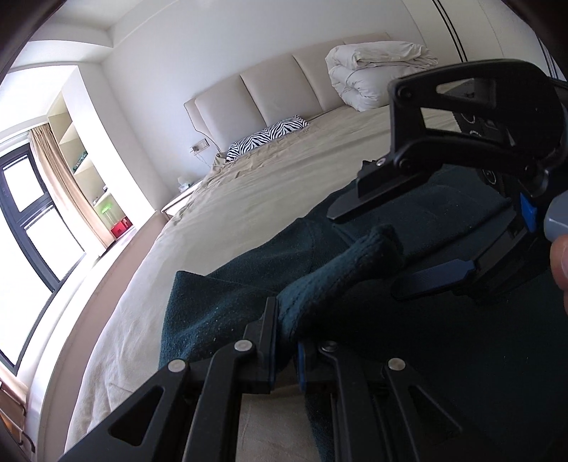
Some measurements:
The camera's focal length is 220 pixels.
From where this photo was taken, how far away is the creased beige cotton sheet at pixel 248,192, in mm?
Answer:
That's 503 mm.
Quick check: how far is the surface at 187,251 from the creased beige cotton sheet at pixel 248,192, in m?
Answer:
Roughly 0.202 m in a straight line.
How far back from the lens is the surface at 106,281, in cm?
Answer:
Somewhere near 86.5 cm.
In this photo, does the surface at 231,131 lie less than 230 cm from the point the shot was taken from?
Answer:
yes
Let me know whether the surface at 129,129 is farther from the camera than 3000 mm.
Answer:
no
